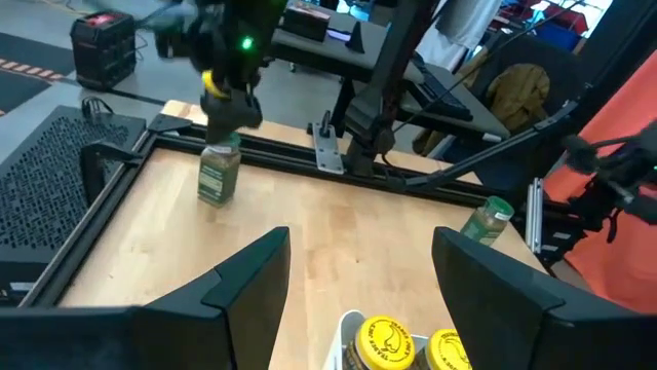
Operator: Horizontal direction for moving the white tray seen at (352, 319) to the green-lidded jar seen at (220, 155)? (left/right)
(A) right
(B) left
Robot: (B)
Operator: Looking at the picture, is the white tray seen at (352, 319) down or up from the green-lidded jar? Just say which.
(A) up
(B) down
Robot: (B)
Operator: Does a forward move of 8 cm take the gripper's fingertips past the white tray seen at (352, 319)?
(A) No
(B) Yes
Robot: (A)
